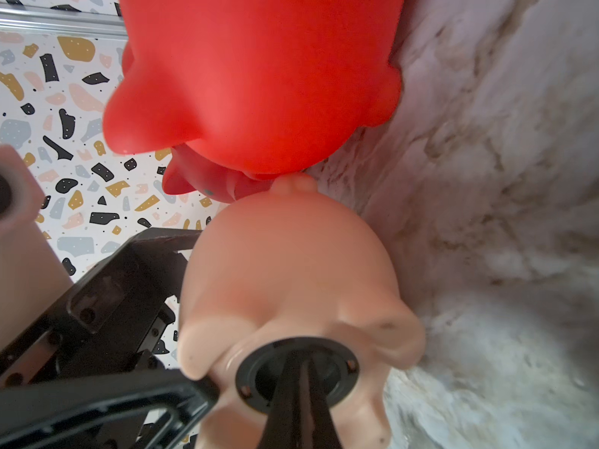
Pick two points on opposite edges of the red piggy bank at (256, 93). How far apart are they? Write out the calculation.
Physical span ≈ 10.5 cm
Edges: (113, 93), (399, 93)
Span in pixels = 399 - 113 = 286 px
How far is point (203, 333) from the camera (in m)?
0.069
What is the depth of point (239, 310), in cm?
7.0
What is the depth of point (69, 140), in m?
0.567
